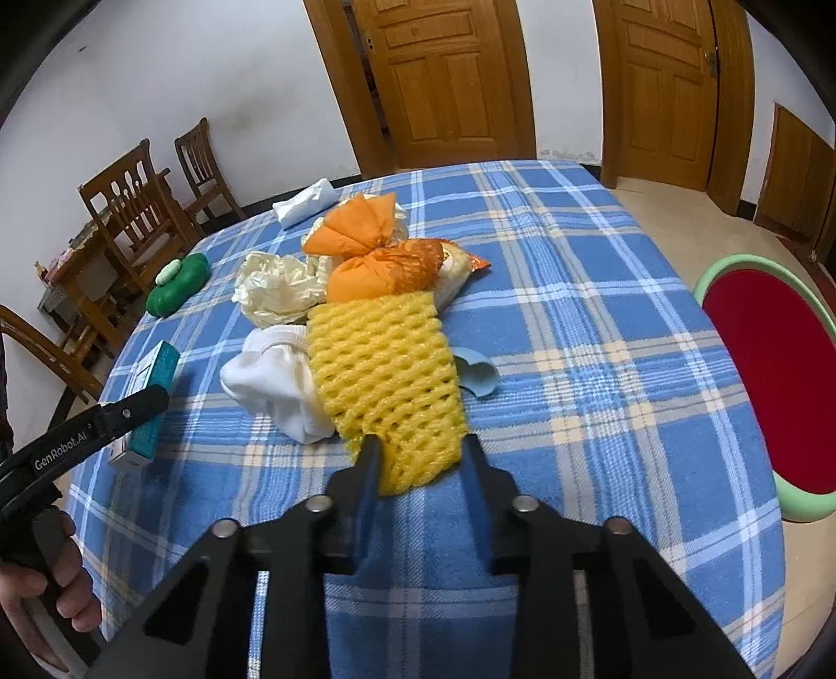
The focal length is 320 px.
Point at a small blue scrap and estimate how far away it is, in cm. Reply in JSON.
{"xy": [475, 376], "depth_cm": 14.1}
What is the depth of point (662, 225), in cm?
106.2
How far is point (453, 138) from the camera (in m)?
1.561
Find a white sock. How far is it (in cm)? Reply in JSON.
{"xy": [271, 376], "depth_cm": 11.8}
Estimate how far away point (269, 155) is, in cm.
155.9
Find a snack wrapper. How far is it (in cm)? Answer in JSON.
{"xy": [460, 261], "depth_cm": 17.7}
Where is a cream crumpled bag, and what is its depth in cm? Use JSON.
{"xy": [277, 287], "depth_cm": 15.4}
